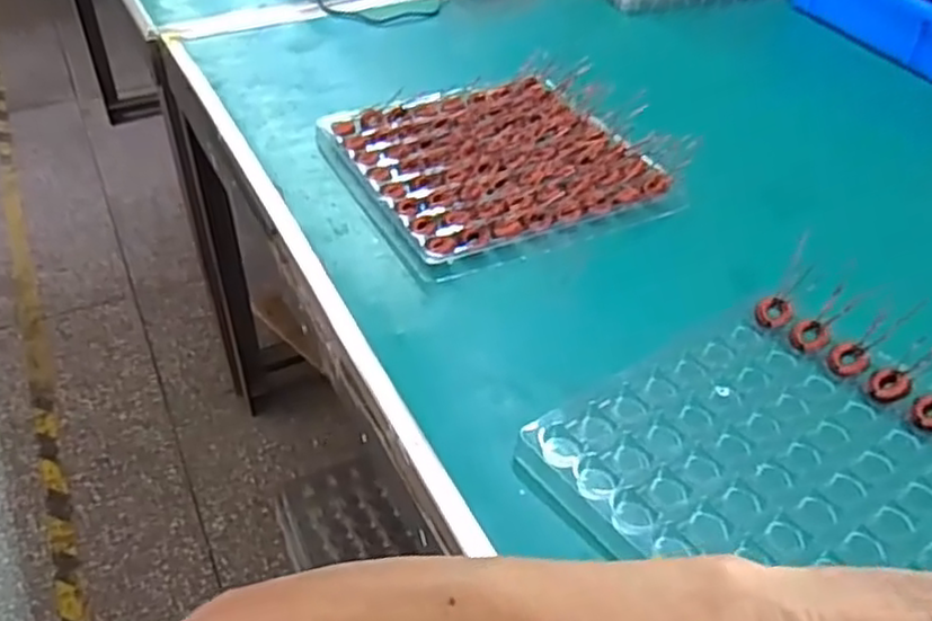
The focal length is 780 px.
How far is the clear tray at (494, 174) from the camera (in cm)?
80.5
